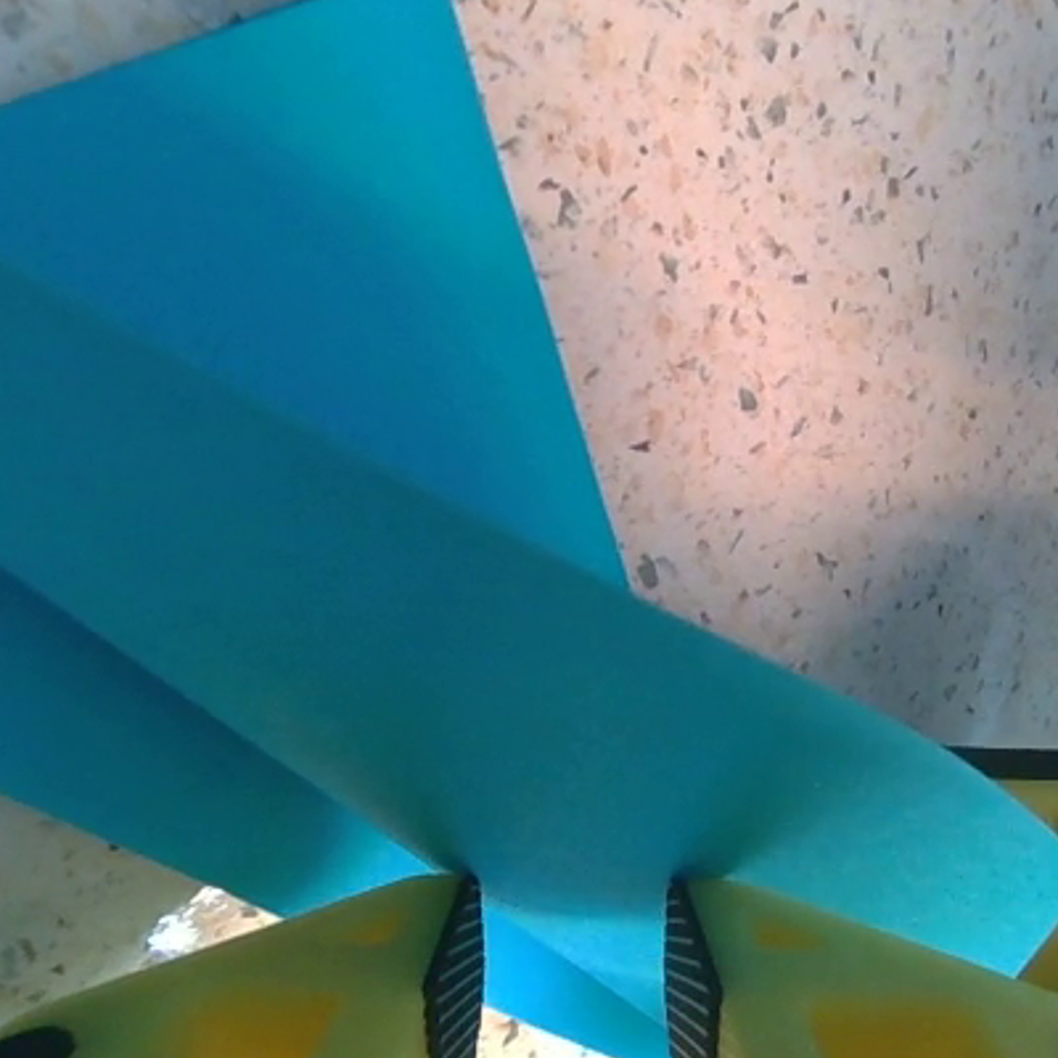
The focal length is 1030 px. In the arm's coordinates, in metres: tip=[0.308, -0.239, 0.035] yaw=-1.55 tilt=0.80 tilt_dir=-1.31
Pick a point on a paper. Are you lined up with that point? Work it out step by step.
Paper: pixel (244, 522)
Where the gripper would land if lowered straight down: (574, 924)
Gap right in the image ≈ -0.022 m
Gap up in the image ≈ 0.040 m
Image right, in the arm's axes = (cos(yaw), sin(yaw)) = (cos(-1.55), sin(-1.55)) = (0.021, -1.000)
Image up, in the arm's axes = (-sin(yaw), cos(yaw)) = (1.000, 0.021)
Move = gap right × image right + gap up × image up = -0.022 × (0.021, -1.000) + 0.040 × (1.000, 0.021) = (0.040, 0.023) m
Target = tip + move = (0.308, -0.239) + (0.040, 0.023) = (0.348, -0.216) m
Distance to move = √(0.040² + 0.023²) = 0.046 m
Lined up (within 0.02 m)? 0.046 ≥ 0.02, so no
